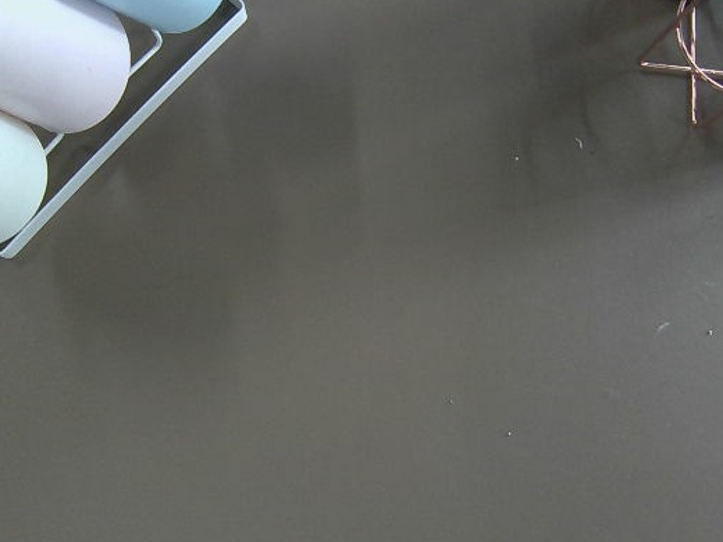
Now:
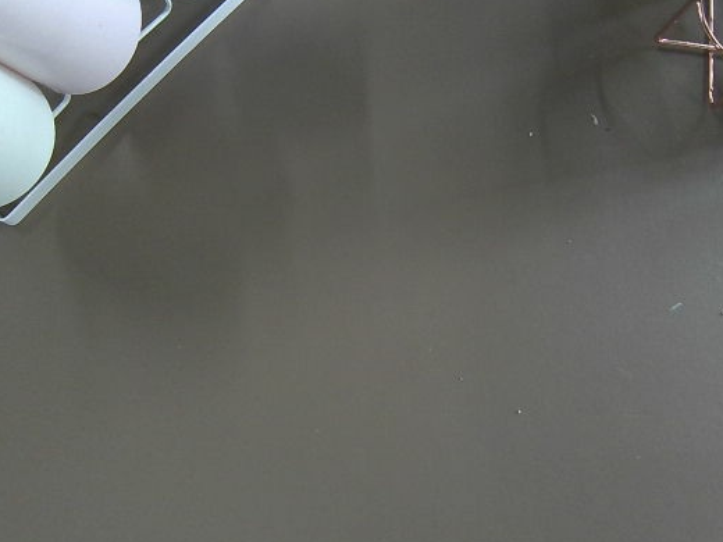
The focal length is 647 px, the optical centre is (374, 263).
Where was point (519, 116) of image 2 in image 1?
[505, 141]
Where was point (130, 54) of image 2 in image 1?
[120, 91]
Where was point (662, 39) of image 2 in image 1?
[645, 62]
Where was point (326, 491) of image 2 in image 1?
[319, 515]
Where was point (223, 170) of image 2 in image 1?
[214, 200]
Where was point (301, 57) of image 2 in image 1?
[289, 88]
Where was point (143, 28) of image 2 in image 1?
[133, 65]
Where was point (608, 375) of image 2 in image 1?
[597, 396]
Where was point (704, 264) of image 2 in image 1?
[690, 284]
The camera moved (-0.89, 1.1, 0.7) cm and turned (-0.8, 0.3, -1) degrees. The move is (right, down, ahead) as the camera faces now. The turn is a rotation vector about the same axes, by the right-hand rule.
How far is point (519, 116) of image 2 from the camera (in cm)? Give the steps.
In image 1: (505, 141)
Lens distortion: small
Without the rotation = (505, 141) rotated by (0.8, -0.3, 1) degrees = (504, 134)
Disparity in y = 134 - 116 = 18 px
Pixels from centre = 134 - 263 = -129 px
Depth = (focal length * move down - pixels from centre * move ahead) / disparity = (647 * 1.1 - (-129) * 0.7) / 18 = (711.7 - (-90.3)) / 18 = 802 / 18 = 44.6 cm
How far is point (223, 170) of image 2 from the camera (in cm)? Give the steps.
In image 1: (214, 200)
Lens distortion: small
Without the rotation = (214, 200) rotated by (0.8, -0.3, 1) degrees = (211, 188)
Disparity in y = 188 - 170 = 18 px
Pixels from centre = 188 - 263 = -75 px
Depth = (focal length * move down - pixels from centre * move ahead) / disparity = (647 * 1.1 - (-75) * 0.7) / 18 = (711.7 - (-52.5)) / 18 = 764.2 / 18 = 42.5 cm
